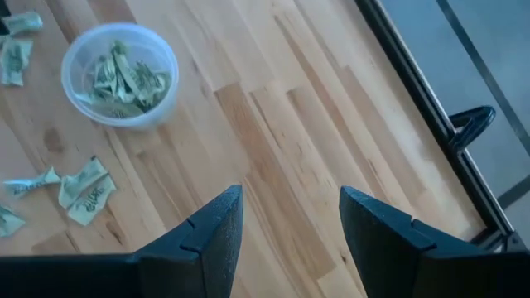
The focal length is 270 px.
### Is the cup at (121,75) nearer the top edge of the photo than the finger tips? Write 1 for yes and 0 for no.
1

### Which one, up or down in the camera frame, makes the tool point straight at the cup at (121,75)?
up

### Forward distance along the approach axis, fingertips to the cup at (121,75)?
approximately 19.3 cm

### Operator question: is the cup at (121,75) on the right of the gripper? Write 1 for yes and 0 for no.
0

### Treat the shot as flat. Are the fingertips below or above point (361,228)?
above

